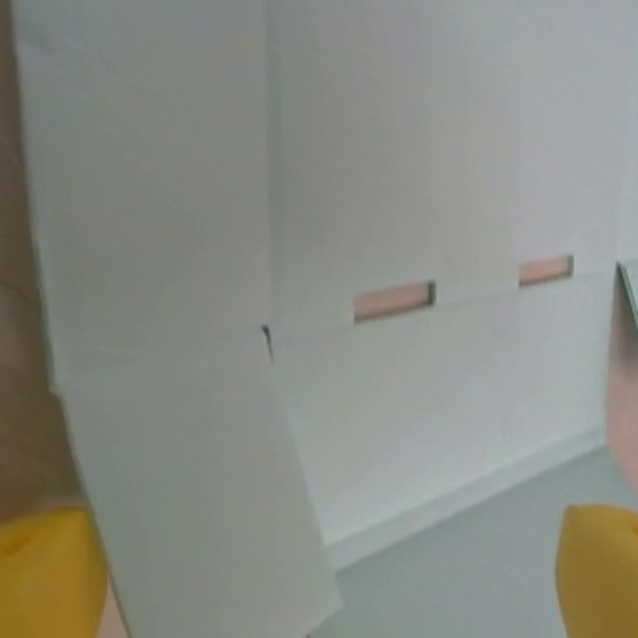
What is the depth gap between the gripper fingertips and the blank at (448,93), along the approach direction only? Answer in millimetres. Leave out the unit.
69

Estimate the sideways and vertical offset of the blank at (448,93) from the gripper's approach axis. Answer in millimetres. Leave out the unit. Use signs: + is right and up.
22, 41

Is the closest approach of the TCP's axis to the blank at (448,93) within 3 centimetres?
No.

